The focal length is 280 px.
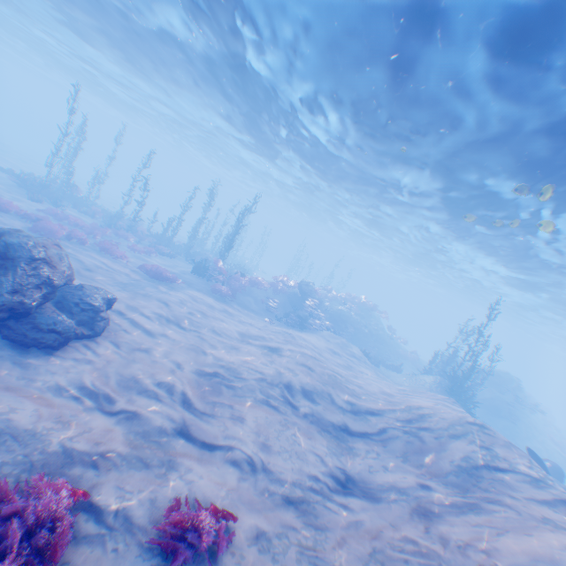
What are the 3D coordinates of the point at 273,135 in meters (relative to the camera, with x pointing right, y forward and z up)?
(-0.74, 22.45, 11.68)

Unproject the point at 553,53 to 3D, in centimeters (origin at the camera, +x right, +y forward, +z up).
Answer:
(687, 719, 583)

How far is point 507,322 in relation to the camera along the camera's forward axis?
54938 mm

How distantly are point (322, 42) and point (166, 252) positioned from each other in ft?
61.6

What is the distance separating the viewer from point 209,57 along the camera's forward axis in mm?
15875

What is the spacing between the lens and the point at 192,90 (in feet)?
72.1

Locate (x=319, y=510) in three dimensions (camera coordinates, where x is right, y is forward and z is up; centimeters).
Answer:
(77, 595, -478)

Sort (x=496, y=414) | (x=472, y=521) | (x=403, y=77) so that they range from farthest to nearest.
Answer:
(x=496, y=414) → (x=403, y=77) → (x=472, y=521)

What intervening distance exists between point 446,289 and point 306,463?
56.1 meters

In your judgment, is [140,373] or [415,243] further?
[415,243]

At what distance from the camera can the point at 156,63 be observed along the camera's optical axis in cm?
2044

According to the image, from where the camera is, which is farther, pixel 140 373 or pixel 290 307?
pixel 290 307

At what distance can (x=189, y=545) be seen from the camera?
444 centimetres

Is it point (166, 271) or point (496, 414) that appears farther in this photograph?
point (496, 414)

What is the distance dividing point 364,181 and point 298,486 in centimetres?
2091

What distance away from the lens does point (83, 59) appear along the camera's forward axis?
28.8 metres

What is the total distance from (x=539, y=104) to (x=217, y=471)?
1354 centimetres

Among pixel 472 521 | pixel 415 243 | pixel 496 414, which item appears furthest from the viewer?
pixel 415 243

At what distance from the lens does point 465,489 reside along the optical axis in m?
6.87

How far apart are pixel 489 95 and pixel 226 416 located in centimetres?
1291

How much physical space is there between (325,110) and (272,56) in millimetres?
3656

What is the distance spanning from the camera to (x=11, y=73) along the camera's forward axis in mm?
76312

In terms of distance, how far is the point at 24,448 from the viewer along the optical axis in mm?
4887
